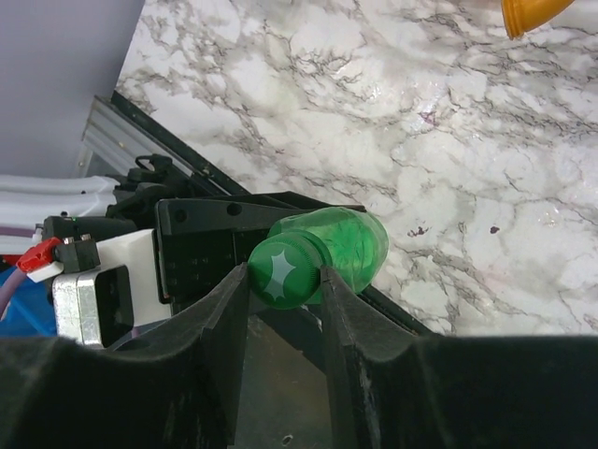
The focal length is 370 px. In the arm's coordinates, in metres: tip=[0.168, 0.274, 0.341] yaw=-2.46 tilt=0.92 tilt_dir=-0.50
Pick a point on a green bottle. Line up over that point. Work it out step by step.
Green bottle: pixel (343, 238)
Spot straight below the gripper: (287, 275)
Error right in the image ≈ 0.007 m
Error up in the image ≈ 0.011 m
Image right, in the arm's axes = (cos(yaw), sin(yaw)) = (cos(-2.46), sin(-2.46)) = (-0.777, -0.630)
Image up, in the arm's axes = (-sin(yaw), cos(yaw)) = (0.630, -0.777)
Move = error right * image right + error up * image up = 0.007 * (-0.777, -0.630) + 0.011 * (0.630, -0.777) = (0.001, -0.013) m
Target = tip + move = (0.168, 0.274) + (0.001, -0.013) = (0.169, 0.261) m
Length of the move = sqrt(0.001^2 + (-0.013)^2) = 0.013 m
Lined up already (within 0.02 m)? 0.013 < 0.02, so yes
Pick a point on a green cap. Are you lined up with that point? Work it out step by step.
Green cap: pixel (285, 262)
Spot straight below the gripper: (287, 275)
Error right in the image ≈ 0.002 m
Error up in the image ≈ 0.006 m
Image right, in the arm's axes = (cos(yaw), sin(yaw)) = (cos(-2.46), sin(-2.46)) = (-0.777, -0.630)
Image up, in the arm's axes = (-sin(yaw), cos(yaw)) = (0.630, -0.777)
Move = error right * image right + error up * image up = 0.002 * (-0.777, -0.630) + 0.006 * (0.630, -0.777) = (0.002, -0.006) m
Target = tip + move = (0.168, 0.274) + (0.002, -0.006) = (0.170, 0.268) m
Length of the move = sqrt(0.002^2 + (-0.006)^2) = 0.006 m
Lined up (within 0.02 m)? 0.006 < 0.02, so yes
